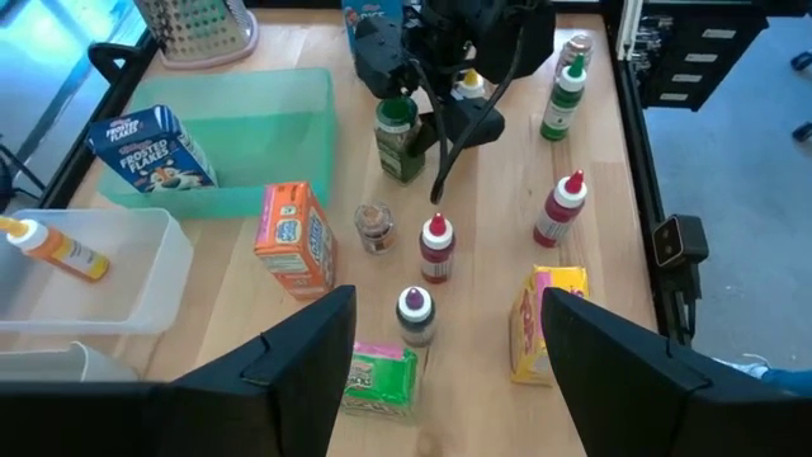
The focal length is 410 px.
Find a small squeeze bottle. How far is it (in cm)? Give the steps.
Location: (46, 245)
Edge pixels: (46, 260), (59, 231)
Size in pixels = √((59 − 46)² + (260 − 231)²) = 32 px
True size ≈ 3.2 cm
Distance from the camera = focal length × true size ÷ size in pixels = 410 × 3.2 ÷ 32 = 41.0 cm
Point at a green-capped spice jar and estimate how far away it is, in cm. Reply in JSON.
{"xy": [396, 113], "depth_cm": 43.4}
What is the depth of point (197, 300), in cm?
45.6
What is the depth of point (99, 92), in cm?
187.7
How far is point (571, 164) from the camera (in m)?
0.518
